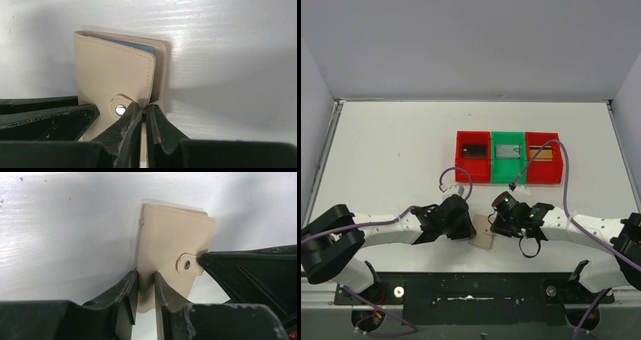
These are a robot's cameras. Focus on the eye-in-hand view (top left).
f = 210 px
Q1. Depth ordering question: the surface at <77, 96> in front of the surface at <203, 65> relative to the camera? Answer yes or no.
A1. no

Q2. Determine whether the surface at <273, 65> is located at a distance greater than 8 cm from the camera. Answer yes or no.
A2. yes

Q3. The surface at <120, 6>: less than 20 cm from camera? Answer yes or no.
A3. yes

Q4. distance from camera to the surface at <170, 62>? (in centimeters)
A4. 15.3 cm

